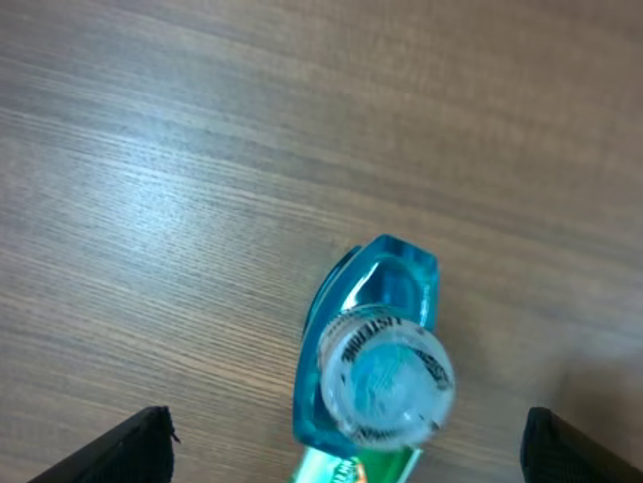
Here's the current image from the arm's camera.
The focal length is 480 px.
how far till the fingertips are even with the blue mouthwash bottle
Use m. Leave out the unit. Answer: 0.02
